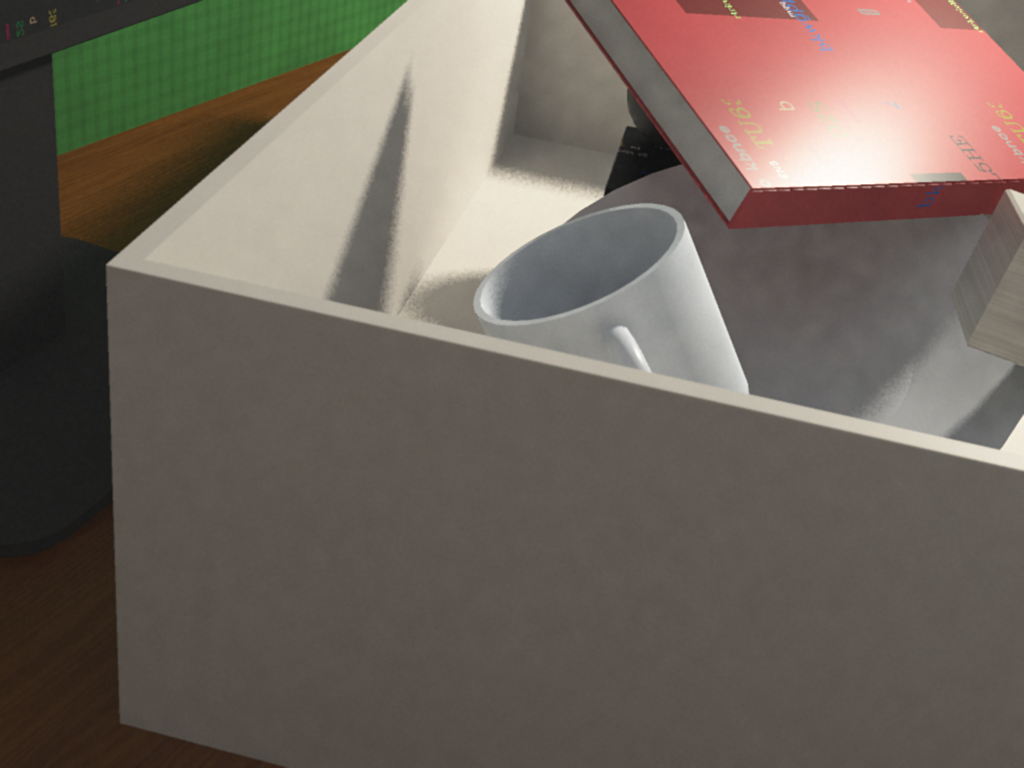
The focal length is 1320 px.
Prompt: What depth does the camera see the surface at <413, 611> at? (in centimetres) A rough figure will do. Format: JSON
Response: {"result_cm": 39}

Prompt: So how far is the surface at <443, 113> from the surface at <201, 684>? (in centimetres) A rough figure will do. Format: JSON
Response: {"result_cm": 36}

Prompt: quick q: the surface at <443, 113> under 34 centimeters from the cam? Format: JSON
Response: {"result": false}

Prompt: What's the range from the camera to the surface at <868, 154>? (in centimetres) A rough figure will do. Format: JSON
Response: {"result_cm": 58}

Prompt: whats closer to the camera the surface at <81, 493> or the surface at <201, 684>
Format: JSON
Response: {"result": "surface at <201, 684>"}

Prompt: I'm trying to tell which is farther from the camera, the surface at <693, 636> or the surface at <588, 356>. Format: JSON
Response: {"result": "surface at <588, 356>"}

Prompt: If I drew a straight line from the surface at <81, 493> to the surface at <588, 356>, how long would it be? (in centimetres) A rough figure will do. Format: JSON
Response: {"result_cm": 21}

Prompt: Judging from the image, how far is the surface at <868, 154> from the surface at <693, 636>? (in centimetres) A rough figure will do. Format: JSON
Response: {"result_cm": 29}

